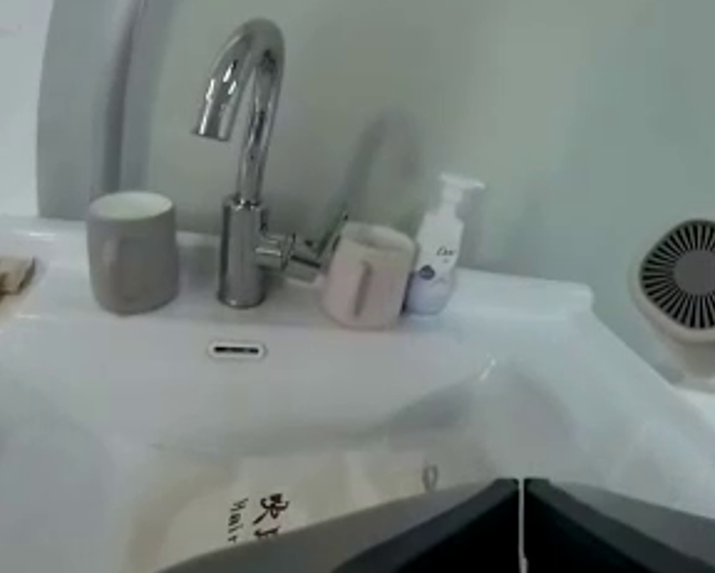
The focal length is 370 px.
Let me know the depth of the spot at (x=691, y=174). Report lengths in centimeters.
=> About 59.3cm from the camera.
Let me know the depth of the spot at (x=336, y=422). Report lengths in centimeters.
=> About 42.5cm from the camera.
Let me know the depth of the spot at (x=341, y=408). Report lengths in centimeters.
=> About 42.1cm from the camera.
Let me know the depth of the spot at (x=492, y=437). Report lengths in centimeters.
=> About 39.7cm from the camera.
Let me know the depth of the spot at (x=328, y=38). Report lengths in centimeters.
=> About 48.8cm from the camera.
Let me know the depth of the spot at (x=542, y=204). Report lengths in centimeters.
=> About 60.9cm from the camera.
